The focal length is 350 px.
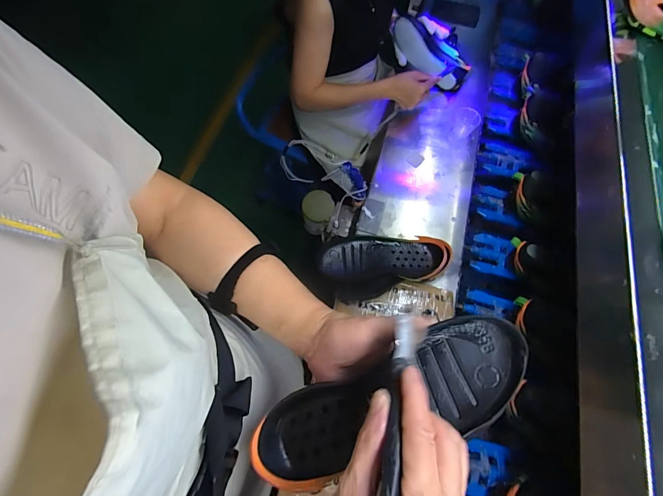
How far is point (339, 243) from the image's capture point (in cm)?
70.6

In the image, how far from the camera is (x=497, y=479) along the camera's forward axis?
0.633 meters

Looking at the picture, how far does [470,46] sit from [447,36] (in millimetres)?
564

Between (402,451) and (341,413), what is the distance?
0.117 metres

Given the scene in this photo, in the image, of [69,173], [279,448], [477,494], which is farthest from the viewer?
[477,494]

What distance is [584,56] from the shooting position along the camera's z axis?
0.891 m

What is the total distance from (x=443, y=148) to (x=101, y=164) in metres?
0.819

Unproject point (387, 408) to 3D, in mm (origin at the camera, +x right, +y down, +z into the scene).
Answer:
(40, 112, 247)

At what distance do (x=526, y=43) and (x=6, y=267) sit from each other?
4.984 feet

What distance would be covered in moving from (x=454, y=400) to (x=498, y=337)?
0.068m

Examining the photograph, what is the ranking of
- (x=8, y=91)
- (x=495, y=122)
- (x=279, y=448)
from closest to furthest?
(x=8, y=91)
(x=279, y=448)
(x=495, y=122)

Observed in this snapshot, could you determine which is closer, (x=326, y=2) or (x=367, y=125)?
(x=326, y=2)

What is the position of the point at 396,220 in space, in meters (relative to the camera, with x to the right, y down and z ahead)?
(0.153, -0.064, 0.794)

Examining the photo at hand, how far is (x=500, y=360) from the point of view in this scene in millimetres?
304

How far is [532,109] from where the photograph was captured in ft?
2.917

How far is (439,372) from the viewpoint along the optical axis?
32.2cm

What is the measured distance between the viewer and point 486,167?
90.7 centimetres

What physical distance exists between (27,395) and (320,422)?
0.737 ft

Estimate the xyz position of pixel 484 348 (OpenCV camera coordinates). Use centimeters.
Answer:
(13.7, 8.9, 30.9)

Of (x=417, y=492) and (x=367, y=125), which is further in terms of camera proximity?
(x=367, y=125)

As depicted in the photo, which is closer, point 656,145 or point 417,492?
point 417,492

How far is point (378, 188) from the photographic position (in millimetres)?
832

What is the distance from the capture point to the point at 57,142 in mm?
210
